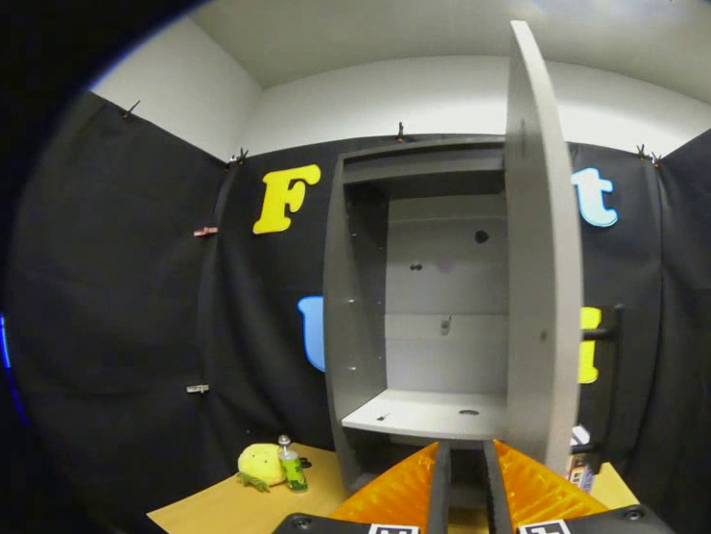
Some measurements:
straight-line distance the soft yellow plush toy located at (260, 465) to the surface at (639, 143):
182 cm
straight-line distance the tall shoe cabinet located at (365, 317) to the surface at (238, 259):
63 cm
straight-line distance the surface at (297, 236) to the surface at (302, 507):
90 cm
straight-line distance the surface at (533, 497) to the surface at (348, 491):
63 cm
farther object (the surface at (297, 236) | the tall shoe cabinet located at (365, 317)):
the surface at (297, 236)
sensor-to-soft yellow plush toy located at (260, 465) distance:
64 cm
